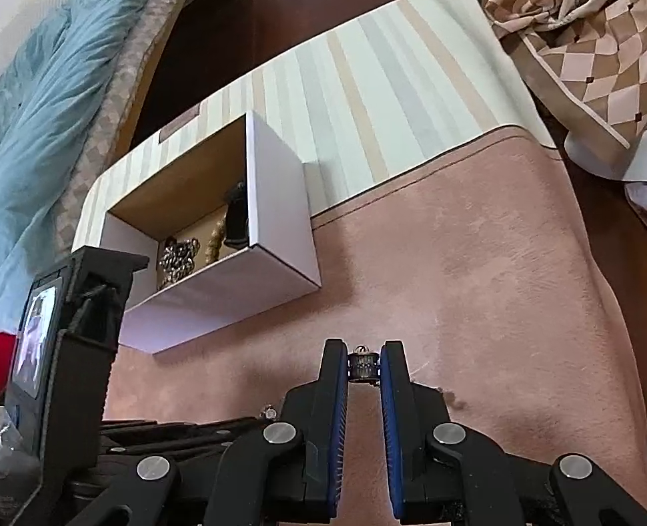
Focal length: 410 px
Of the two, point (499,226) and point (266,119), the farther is point (266,119).
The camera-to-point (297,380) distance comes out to 26 cm.
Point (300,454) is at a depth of 8 cm.
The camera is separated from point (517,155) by 24 cm.
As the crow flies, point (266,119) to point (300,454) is 36 cm.
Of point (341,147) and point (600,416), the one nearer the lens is point (600,416).
